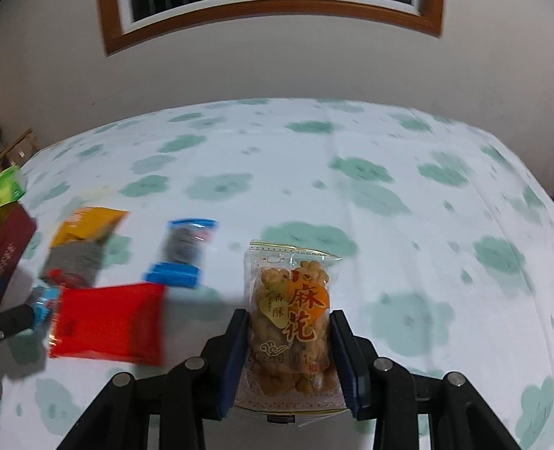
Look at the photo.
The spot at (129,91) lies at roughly 98.1 centimetres from the camera.
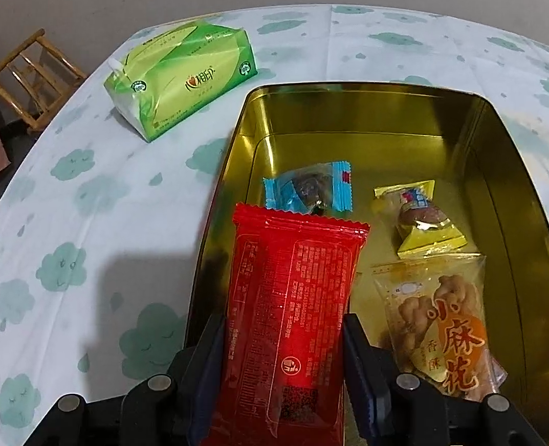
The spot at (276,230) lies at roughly 12.3 centimetres from the camera.
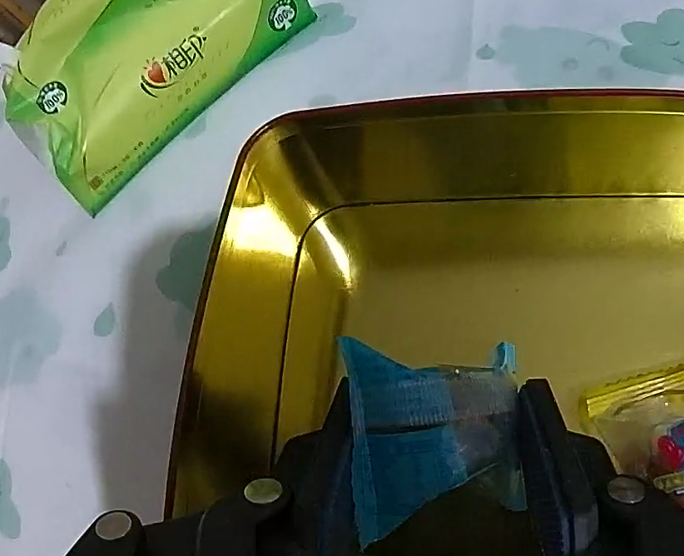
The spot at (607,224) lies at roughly 13.6 centimetres from the camera.
